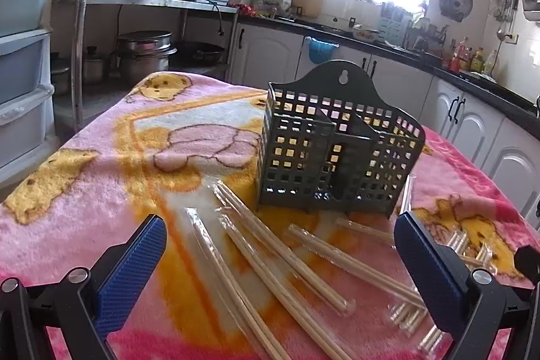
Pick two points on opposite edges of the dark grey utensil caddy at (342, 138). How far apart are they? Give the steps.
Actual size ≈ 17.5 cm
Edges: (336, 210), (349, 62)
Apparent size = √((349 − 336)² + (210 − 62)²) = 149 px
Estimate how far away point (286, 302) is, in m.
0.195
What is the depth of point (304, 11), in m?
1.978
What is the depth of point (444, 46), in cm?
176.2
